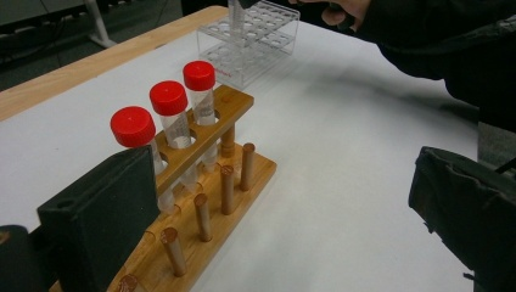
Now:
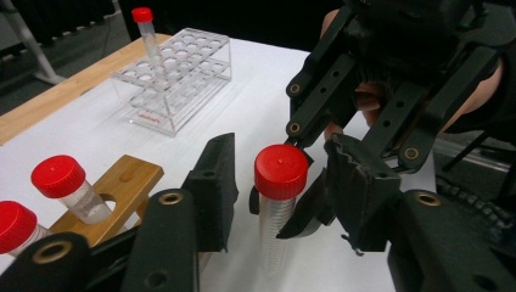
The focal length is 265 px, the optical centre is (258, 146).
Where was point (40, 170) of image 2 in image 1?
[189, 68]
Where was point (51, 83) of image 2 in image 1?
[103, 46]
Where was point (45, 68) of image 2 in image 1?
[100, 31]
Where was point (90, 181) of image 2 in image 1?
hidden
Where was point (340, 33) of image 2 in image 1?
out of view
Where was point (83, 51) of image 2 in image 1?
[134, 21]
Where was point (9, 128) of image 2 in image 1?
[97, 66]
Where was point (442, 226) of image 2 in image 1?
on the gripper
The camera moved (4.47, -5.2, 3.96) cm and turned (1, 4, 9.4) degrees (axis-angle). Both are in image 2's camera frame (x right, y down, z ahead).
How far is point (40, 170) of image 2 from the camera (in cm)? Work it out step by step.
Match in image 1: (189, 68)
Lens distortion: small
Corrected for the turn = (189, 68) rotated by (-1, -4, -9.4) degrees = (158, 85)
Disparity in x = 158 - 40 = 118 px
Pixels from centre = 158 - 258 = -100 px
Depth = (focal length × move right - pixels from centre × move ahead) / disparity = (265 × 4.47 - (-100) × 3.96) / 118 = (1184.55 - (-396)) / 118 = 1580.55 / 118 = 13.4 cm
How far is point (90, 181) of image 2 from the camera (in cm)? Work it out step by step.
Match in image 1: hidden, so can't triangulate
Depth by eye ≈ 29.1 cm
